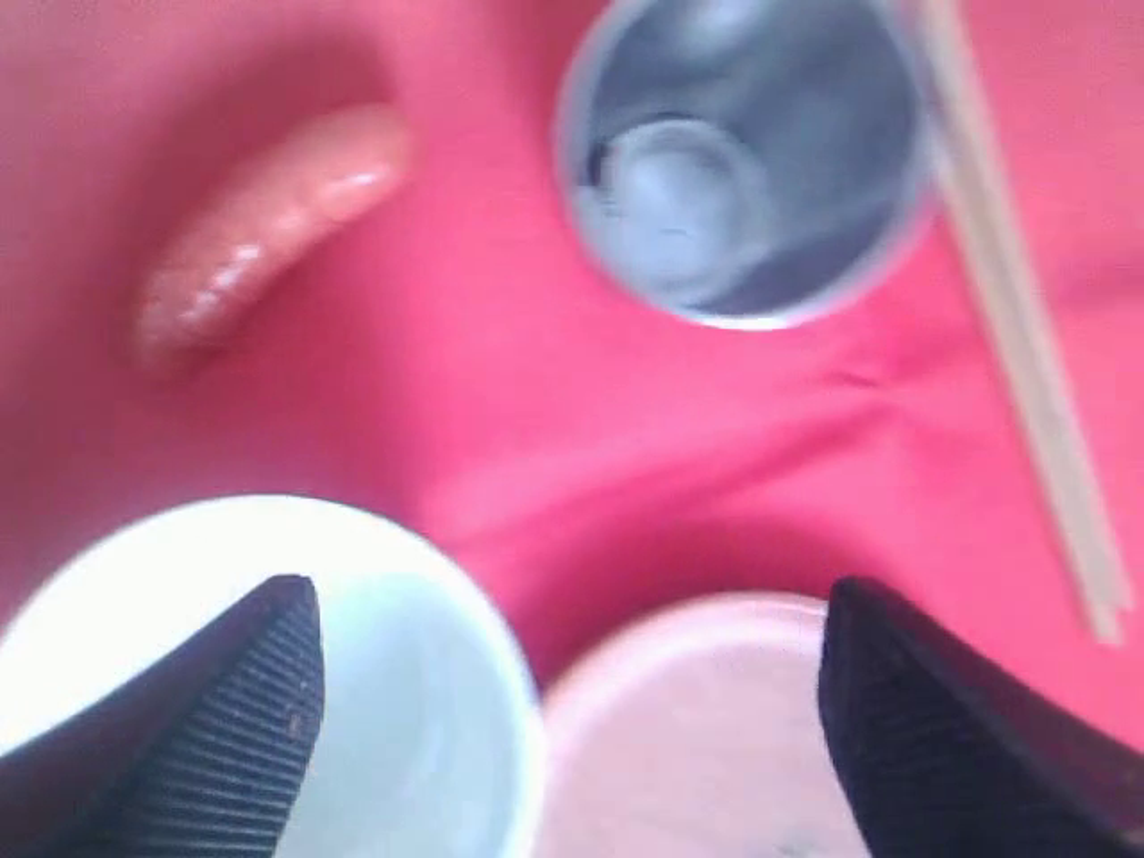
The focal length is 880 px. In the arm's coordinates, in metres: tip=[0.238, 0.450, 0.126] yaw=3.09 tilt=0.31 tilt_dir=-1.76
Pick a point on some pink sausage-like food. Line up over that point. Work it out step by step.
Pink sausage-like food: at (270, 222)
Where the gripper would land: (544, 487)
Offset right in the image ≈ -0.072 m
Offset up in the image ≈ 0.070 m
Image right, in the arm's axes = (cos(yaw), sin(yaw)) = (cos(3.09), sin(3.09)) = (-0.999, 0.052)
Image up, in the arm's axes = (-sin(yaw), cos(yaw)) = (-0.052, -0.999)
Move = offset right × image right + offset up × image up = -0.072 × (-0.999, 0.052) + 0.070 × (-0.052, -0.999) = (0.068, -0.074) m
New position = tip + move = (0.238, 0.450) + (0.068, -0.074) = (0.306, 0.376) m
Distance to move = √(0.068² + (-0.074)²) = 0.100 m
Lined up before moving (within 0.02 m)? 0.100 ≥ 0.02, so no
